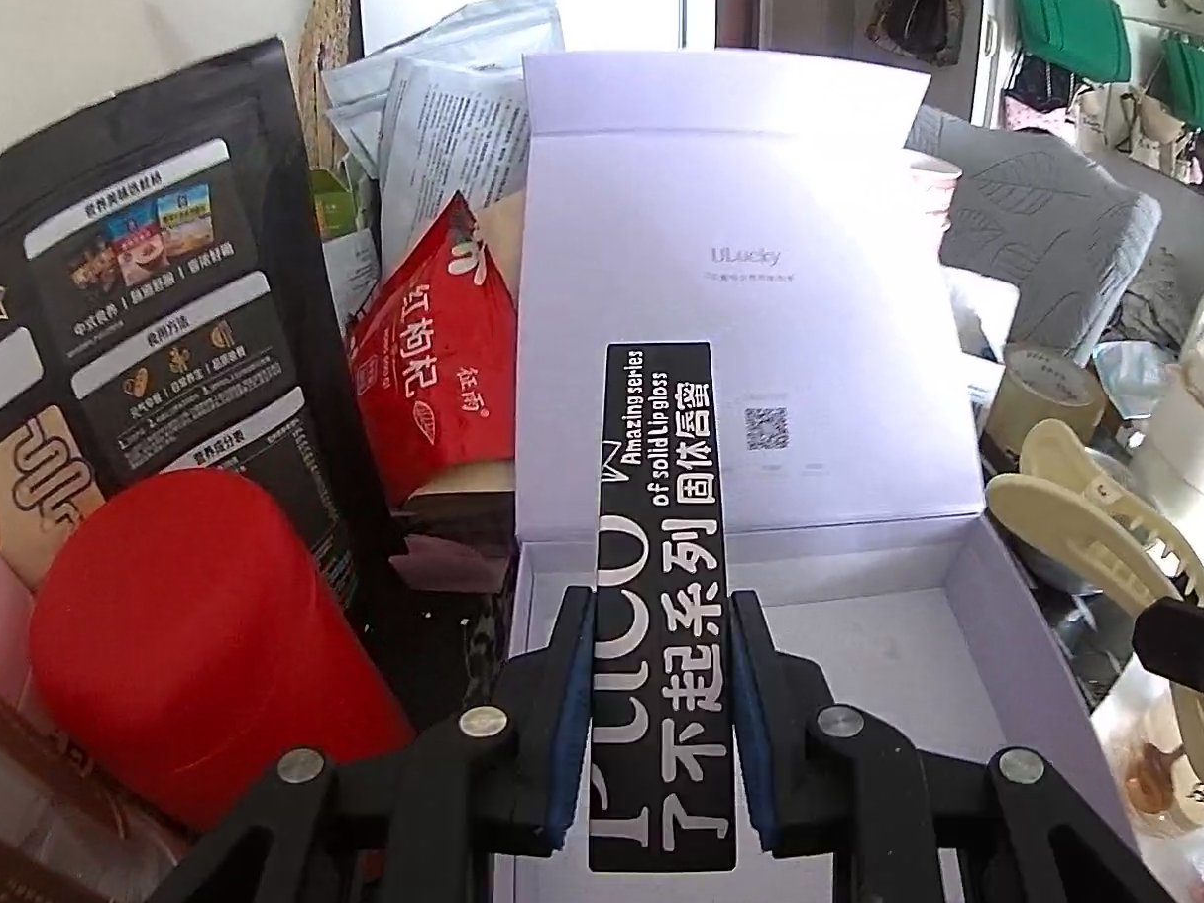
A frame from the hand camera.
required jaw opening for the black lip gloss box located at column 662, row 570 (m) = 0.025
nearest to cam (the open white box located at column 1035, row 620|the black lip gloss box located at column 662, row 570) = black lip gloss box
